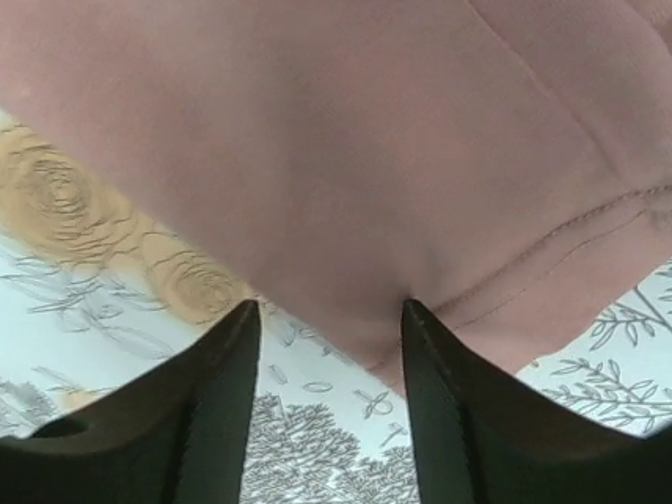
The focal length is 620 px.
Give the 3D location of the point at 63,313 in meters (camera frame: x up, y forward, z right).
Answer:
(-0.017, 0.170, -0.075)

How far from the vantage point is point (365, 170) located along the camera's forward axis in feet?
0.434

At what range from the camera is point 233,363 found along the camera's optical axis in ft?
0.349

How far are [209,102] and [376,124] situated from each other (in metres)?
0.035

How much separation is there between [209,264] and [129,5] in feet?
0.210

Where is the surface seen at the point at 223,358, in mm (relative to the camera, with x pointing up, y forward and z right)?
(-18, 103, -19)

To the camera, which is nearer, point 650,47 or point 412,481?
point 650,47

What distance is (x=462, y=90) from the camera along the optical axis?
0.120 m

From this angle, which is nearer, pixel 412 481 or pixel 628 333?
pixel 628 333

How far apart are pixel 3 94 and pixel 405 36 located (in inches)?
3.39

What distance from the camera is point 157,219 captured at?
0.484 feet

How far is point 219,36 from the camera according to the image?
118 mm

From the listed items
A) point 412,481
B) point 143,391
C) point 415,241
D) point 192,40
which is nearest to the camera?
point 143,391

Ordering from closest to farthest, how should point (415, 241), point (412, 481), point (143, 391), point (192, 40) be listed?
point (143, 391) → point (192, 40) → point (415, 241) → point (412, 481)

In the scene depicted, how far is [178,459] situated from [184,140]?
79 millimetres

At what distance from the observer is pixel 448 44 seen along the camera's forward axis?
0.115m

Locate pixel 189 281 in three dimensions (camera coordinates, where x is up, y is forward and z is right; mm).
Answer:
(-8, 159, -38)

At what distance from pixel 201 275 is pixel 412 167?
0.204ft

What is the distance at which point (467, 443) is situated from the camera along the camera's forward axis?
7.5 cm

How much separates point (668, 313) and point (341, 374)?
0.086 m

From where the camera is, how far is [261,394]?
18.4 cm

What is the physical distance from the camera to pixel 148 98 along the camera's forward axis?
0.419ft
